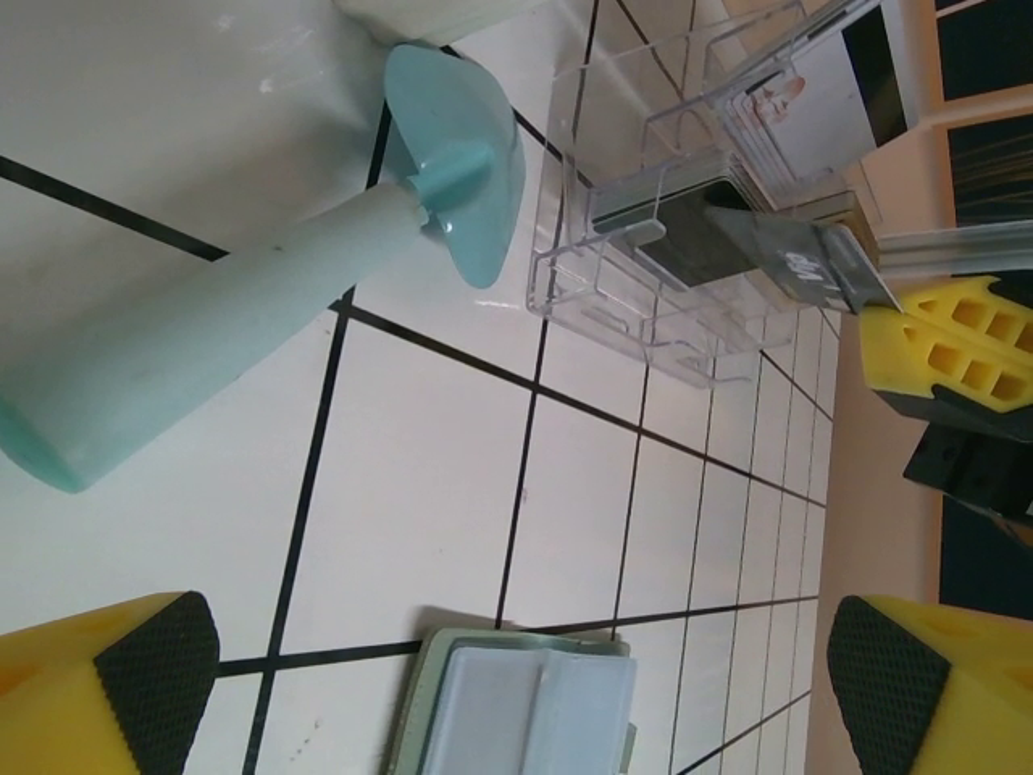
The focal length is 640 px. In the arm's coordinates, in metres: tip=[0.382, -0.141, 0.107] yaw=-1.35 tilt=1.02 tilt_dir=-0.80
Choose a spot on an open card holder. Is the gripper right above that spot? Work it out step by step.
Open card holder: pixel (525, 707)
Spot straight below the gripper: (185, 534)
Offset right in the image ≈ 0.126 m
Offset up in the image ≈ -0.090 m
Image right, in the arm's axes = (cos(yaw), sin(yaw)) = (cos(-1.35), sin(-1.35)) = (0.219, -0.976)
Image up, in the arm's axes = (-sin(yaw), cos(yaw)) = (0.976, 0.219)
Move = offset right * image right + offset up * image up = 0.126 * (0.219, -0.976) + (-0.090) * (0.976, 0.219) = (-0.060, -0.143) m
Goal = tip + move = (0.382, -0.141) + (-0.060, -0.143) = (0.322, -0.284) m
Length of the move = sqrt((-0.060)^2 + (-0.143)^2) = 0.155 m
Lined up (within 0.02 m)? 0.155 >= 0.02, so no
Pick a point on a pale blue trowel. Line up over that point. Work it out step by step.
Pale blue trowel: pixel (242, 323)
Spot straight below the gripper: (185, 534)
Offset right in the image ≈ -0.001 m
Offset up in the image ≈ 0.048 m
Image right, in the arm's axes = (cos(yaw), sin(yaw)) = (cos(-1.35), sin(-1.35)) = (0.219, -0.976)
Image up, in the arm's axes = (-sin(yaw), cos(yaw)) = (0.976, 0.219)
Move = offset right * image right + offset up * image up = -0.001 * (0.219, -0.976) + 0.048 * (0.976, 0.219) = (0.047, 0.011) m
Goal = tip + move = (0.382, -0.141) + (0.047, 0.011) = (0.429, -0.130) m
Length of the move = sqrt(0.047^2 + 0.011^2) = 0.048 m
Already lined up (within 0.02 m)? 0.048 >= 0.02, so no
